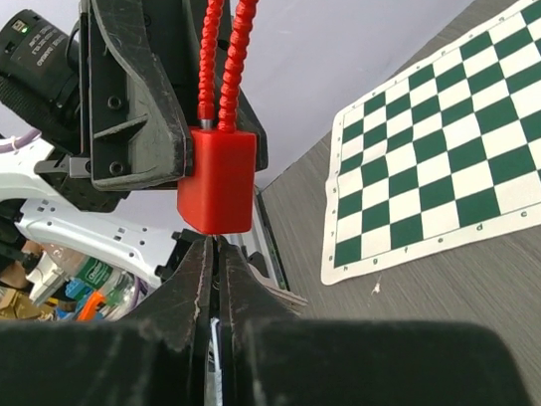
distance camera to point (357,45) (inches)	28.7
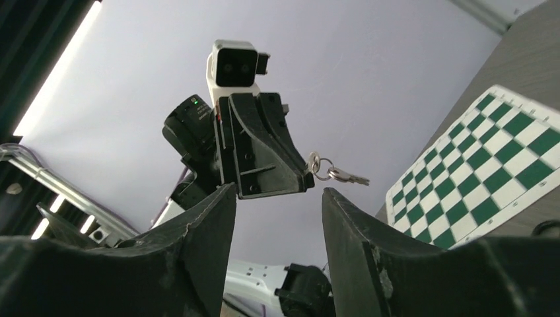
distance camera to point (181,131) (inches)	13.3
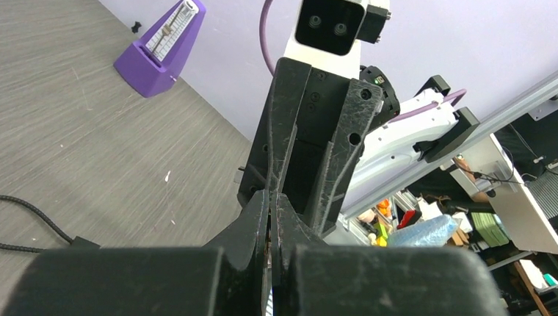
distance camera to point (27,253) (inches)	13.6
